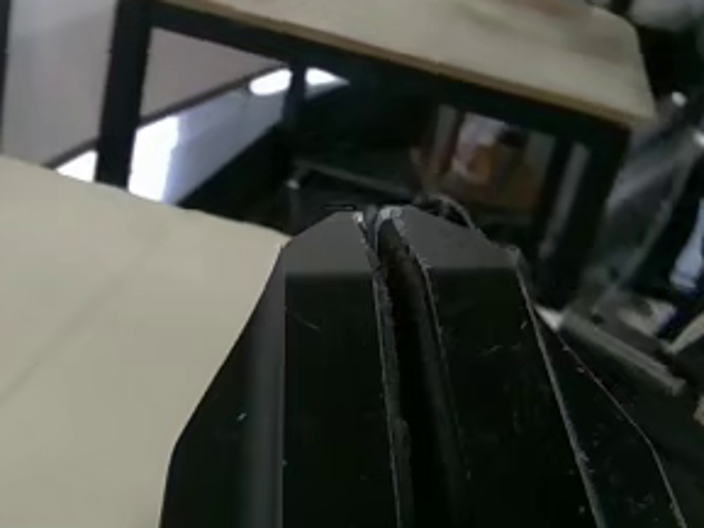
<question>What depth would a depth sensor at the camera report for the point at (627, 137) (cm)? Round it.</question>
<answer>About 120 cm.</answer>
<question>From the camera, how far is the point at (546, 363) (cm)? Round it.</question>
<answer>About 7 cm.</answer>
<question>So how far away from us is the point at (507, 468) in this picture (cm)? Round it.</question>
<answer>About 6 cm.</answer>
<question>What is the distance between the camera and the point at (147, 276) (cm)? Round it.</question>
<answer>About 58 cm.</answer>
